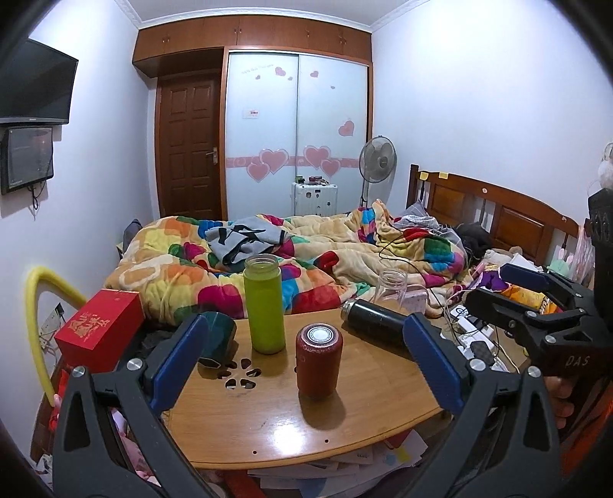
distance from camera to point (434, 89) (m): 1.330
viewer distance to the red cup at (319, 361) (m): 0.270
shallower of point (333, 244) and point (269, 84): point (333, 244)
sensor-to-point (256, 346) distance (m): 0.409
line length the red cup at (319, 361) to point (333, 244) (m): 0.792
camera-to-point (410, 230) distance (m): 0.995
